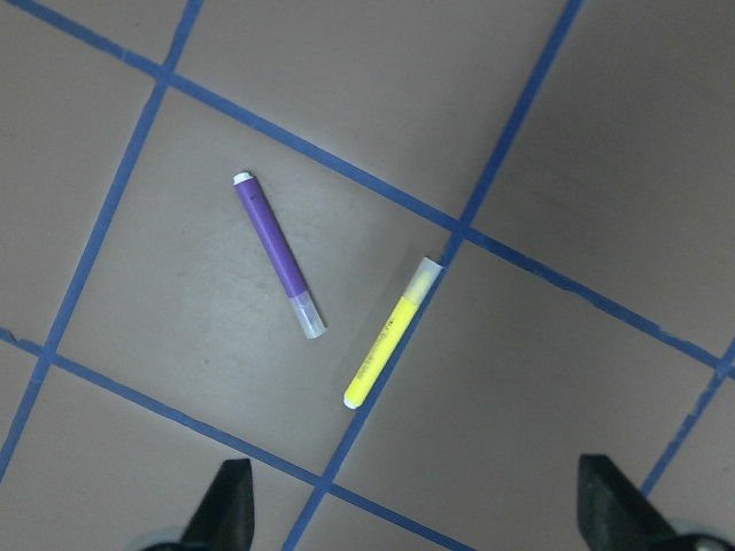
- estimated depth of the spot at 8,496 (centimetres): 42
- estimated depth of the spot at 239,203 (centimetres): 39
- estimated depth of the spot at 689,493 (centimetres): 42
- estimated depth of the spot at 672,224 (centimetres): 39
